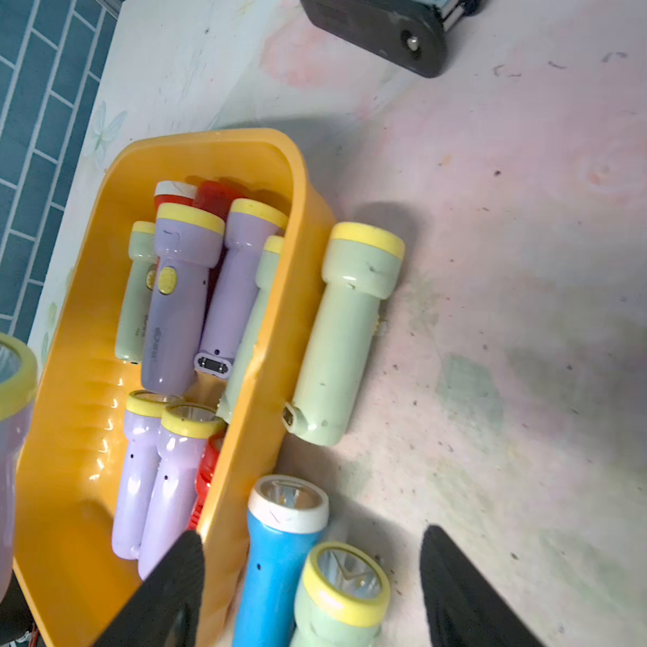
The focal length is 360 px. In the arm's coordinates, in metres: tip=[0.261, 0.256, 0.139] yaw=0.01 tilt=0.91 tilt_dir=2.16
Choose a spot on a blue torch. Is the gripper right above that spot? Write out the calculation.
Blue torch: pixel (276, 559)
Spot straight below the gripper: (441, 491)
Gap right in the image: about -0.079 m
Gap up in the image: about -0.035 m
Image right, in the arm's axes = (cos(yaw), sin(yaw)) = (cos(0.01), sin(0.01)) = (1.000, 0.010)
Image up, in the arm's axes = (-sin(yaw), cos(yaw)) = (-0.010, 1.000)
Move = gap right * image right + gap up * image up = -0.079 * (1.000, 0.010) + (-0.035) * (-0.010, 1.000) = (-0.079, -0.036) m
Target = tip + move = (0.261, 0.256) + (-0.079, -0.036) = (0.182, 0.220) m
Distance to move = sqrt((-0.079)^2 + (-0.036)^2) = 0.087 m
Lined up (within 0.02 m)? 0.087 >= 0.02, so no
